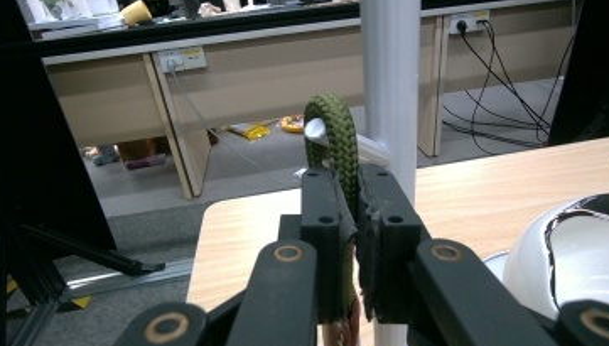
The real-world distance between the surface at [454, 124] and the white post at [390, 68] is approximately 202 cm.
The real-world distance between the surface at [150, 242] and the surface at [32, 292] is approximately 40 cm.
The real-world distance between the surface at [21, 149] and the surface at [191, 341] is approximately 127 cm.
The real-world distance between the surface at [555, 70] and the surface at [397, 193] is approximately 195 cm.
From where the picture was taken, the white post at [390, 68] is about 12 cm away.
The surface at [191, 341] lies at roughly 5 cm from the camera.
